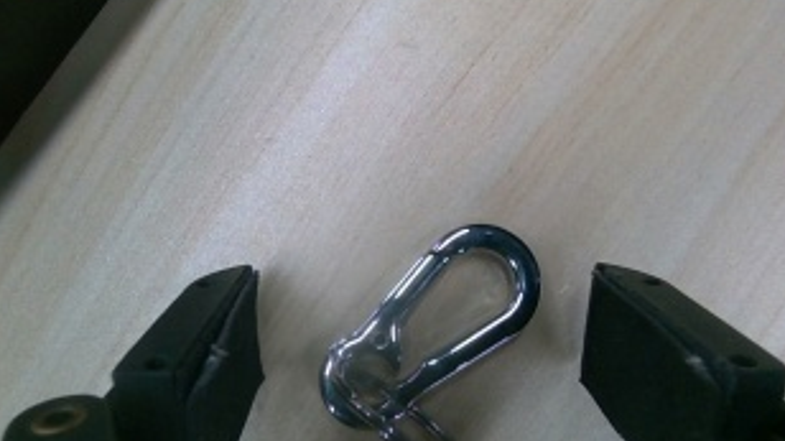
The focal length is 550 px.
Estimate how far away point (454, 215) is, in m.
0.112
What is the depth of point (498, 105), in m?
0.113
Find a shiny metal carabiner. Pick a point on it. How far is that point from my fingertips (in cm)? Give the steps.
Where the fingertips would meet: pixel (419, 299), depth ≈ 11.2 cm
Shiny metal carabiner: pixel (370, 401), depth ≈ 10.8 cm
Ahead = object depth - fingertip depth = 10.8 - 11.2 = -0.4 cm
Right of the fingertips ≈ -1.0 cm
Down from the fingertips ≈ 2.0 cm
Distance = √(ahead² + right² + down²) = √((-0.4)² + (-1.0)² + 2.0²) = 2.3 cm
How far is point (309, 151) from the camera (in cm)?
11.1
